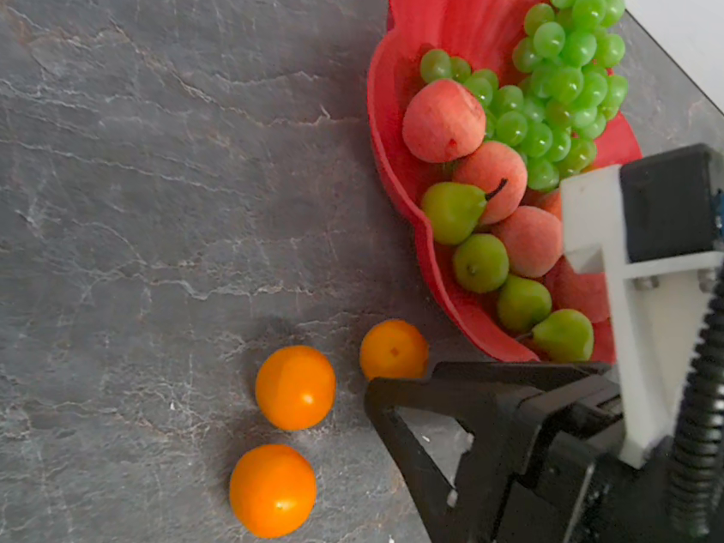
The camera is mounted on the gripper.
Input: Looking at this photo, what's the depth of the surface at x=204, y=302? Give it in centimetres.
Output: around 23.7 cm
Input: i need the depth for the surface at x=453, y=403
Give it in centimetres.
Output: around 20.6 cm
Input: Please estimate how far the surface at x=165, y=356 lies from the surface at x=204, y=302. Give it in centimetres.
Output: around 2.7 cm
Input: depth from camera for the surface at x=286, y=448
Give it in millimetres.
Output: around 220 mm
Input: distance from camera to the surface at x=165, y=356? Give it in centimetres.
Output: around 22.1 cm
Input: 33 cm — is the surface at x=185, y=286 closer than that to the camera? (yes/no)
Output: yes
